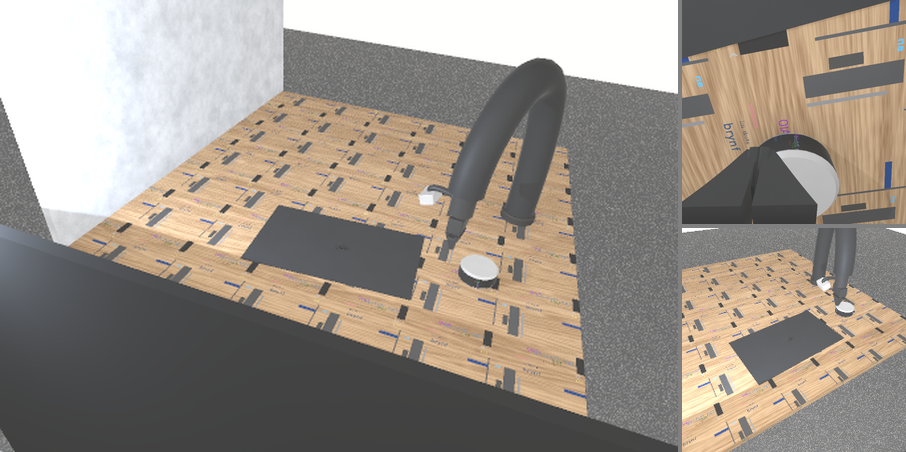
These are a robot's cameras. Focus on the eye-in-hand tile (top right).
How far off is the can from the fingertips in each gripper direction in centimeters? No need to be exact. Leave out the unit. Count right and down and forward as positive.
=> (4, 4, 3)
